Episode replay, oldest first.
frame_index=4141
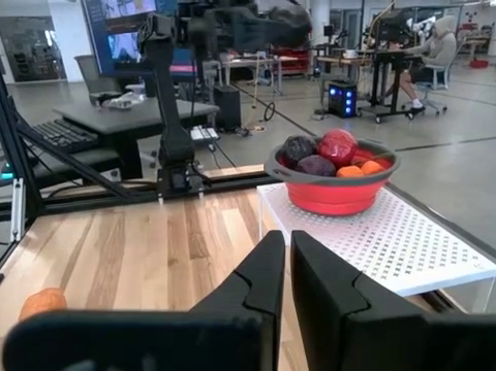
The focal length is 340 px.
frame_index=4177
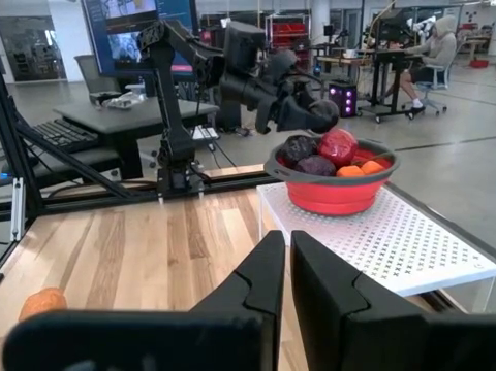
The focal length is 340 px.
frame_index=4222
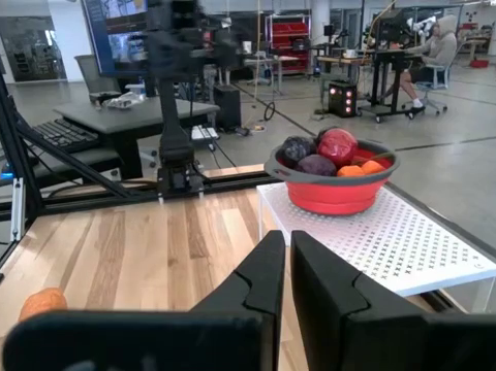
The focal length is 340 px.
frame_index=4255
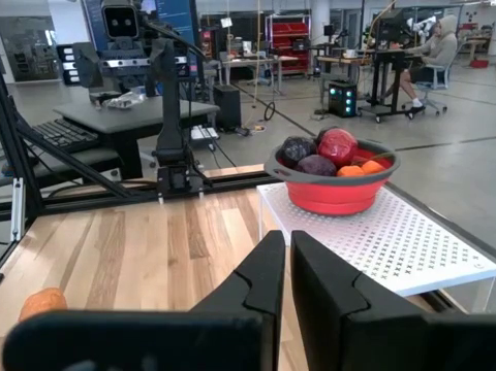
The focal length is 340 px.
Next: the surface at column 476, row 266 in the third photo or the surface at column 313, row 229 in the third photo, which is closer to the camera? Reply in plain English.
Comparing how far the surface at column 476, row 266 in the third photo and the surface at column 313, row 229 in the third photo are from the camera, the nearer is the surface at column 476, row 266 in the third photo.
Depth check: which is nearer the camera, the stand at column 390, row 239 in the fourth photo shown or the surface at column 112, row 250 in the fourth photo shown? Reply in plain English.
Comparing the stand at column 390, row 239 in the fourth photo shown with the surface at column 112, row 250 in the fourth photo shown, the nearer to the camera is the stand at column 390, row 239 in the fourth photo shown.
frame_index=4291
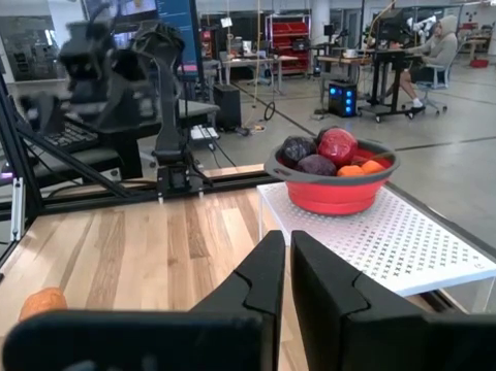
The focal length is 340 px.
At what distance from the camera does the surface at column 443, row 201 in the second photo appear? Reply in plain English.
Seen from the camera, the surface at column 443, row 201 in the second photo lies at a depth of 100.0 in.
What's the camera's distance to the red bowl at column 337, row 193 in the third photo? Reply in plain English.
From the lens, the red bowl at column 337, row 193 in the third photo is about 18.4 in away.
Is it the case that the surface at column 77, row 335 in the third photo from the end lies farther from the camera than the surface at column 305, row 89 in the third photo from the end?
No.
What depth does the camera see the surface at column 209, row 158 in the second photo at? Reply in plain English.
The surface at column 209, row 158 in the second photo appears at a camera distance of 148.4 in.
